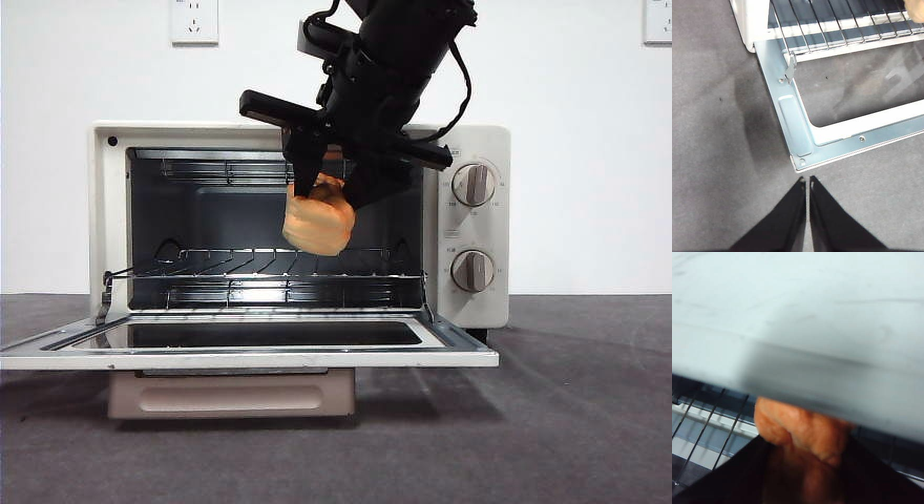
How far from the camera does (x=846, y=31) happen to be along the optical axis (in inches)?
12.63

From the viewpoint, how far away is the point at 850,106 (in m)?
0.33

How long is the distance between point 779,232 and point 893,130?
23.8 centimetres

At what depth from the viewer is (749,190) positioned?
269 millimetres

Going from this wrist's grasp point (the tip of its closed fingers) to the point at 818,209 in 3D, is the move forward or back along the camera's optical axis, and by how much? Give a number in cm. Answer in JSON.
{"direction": "back", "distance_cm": 4.8}

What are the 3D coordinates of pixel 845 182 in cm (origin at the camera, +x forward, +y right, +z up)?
(29.1, 5.8, -7.0)

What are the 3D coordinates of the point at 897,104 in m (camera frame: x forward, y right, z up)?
(0.345, 0.146, 0.032)

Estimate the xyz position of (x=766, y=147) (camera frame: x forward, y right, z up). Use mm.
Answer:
(289, -38, -26)

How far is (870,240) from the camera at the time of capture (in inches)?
2.67

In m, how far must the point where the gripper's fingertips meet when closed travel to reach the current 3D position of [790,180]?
0.15

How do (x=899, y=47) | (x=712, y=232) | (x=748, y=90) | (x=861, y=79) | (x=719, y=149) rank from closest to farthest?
(x=712, y=232)
(x=719, y=149)
(x=748, y=90)
(x=861, y=79)
(x=899, y=47)

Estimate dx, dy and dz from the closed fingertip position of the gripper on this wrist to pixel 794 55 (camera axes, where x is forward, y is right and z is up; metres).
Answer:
(0.116, -0.009, 0.100)

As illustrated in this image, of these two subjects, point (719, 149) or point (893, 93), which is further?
point (893, 93)

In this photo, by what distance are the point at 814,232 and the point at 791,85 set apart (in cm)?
20.3

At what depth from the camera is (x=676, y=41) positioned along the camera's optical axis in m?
0.32

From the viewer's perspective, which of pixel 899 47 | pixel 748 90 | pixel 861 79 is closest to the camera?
pixel 748 90

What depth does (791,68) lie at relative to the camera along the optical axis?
0.847 ft

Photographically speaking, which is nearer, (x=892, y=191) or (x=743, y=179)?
(x=743, y=179)

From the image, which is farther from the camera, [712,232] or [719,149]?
[719,149]

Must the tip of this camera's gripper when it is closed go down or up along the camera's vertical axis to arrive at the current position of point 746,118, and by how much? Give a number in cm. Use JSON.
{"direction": "up", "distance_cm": 3.6}

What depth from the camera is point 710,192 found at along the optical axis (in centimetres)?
26.2

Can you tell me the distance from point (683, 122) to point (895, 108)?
0.25m

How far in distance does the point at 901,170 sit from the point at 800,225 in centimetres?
25.9

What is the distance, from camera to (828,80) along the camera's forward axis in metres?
0.34

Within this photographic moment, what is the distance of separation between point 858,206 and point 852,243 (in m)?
0.23

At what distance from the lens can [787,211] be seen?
0.09 metres

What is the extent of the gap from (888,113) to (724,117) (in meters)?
0.20
